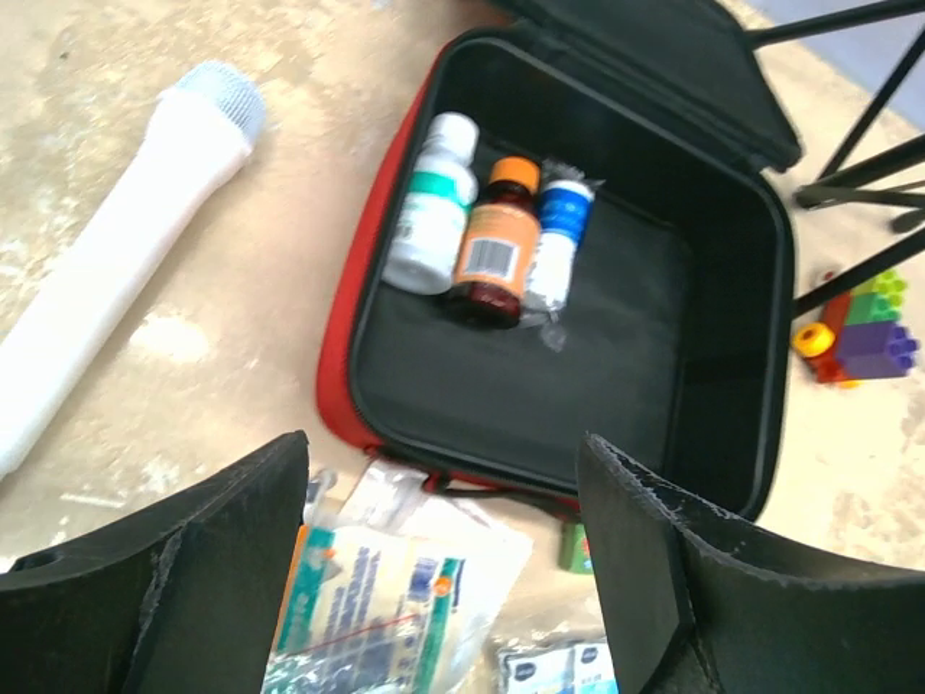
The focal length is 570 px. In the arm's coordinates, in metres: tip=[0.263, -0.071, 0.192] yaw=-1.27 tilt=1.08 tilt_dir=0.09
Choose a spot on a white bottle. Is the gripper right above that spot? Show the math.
White bottle: at (444, 187)
Where the gripper would land: (330, 454)
Offset right in the image ≈ 0.044 m
Offset up in the image ≈ 0.140 m
Image right, in the arm's axes = (cos(yaw), sin(yaw)) = (cos(-1.27), sin(-1.27)) = (0.296, -0.955)
Image up, in the arm's axes = (-sin(yaw), cos(yaw)) = (0.955, 0.296)
Move = offset right × image right + offset up × image up = 0.044 × (0.296, -0.955) + 0.140 × (0.955, 0.296) = (0.147, -0.001) m
New position = tip + move = (0.263, -0.071) + (0.147, -0.001) = (0.410, -0.072) m
Distance to move = √(0.147² + (-0.001)²) = 0.147 m
Lined up (within 0.02 m)? 0.147 ≥ 0.02, so no
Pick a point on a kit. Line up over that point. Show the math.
Kit: at (646, 97)
Where the gripper would land: (330, 454)
Offset right in the image ≈ 0.151 m
Offset up in the image ≈ 0.200 m
Image right, in the arm's axes = (cos(yaw), sin(yaw)) = (cos(-1.27), sin(-1.27)) = (0.296, -0.955)
Image up, in the arm's axes = (-sin(yaw), cos(yaw)) = (0.955, 0.296)
Move = offset right × image right + offset up × image up = 0.151 × (0.296, -0.955) + 0.200 × (0.955, 0.296) = (0.236, -0.085) m
New position = tip + move = (0.263, -0.071) + (0.236, -0.085) = (0.499, -0.156) m
Distance to move = √(0.236² + (-0.085)²) = 0.251 m
Lined up before moving (within 0.02 m)? 0.251 ≥ 0.02, so no
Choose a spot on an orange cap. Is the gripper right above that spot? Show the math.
Orange cap: at (518, 169)
Where the gripper would land: (330, 454)
Offset right in the image ≈ 0.094 m
Offset up in the image ≈ 0.167 m
Image right, in the arm's axes = (cos(yaw), sin(yaw)) = (cos(-1.27), sin(-1.27)) = (0.296, -0.955)
Image up, in the arm's axes = (-sin(yaw), cos(yaw)) = (0.955, 0.296)
Move = offset right × image right + offset up × image up = 0.094 × (0.296, -0.955) + 0.167 × (0.955, 0.296) = (0.187, -0.040) m
New position = tip + move = (0.263, -0.071) + (0.187, -0.040) = (0.450, -0.111) m
Distance to move = √(0.187² + (-0.040)²) = 0.191 m
Lined up (within 0.02 m)? 0.191 ≥ 0.02, so no
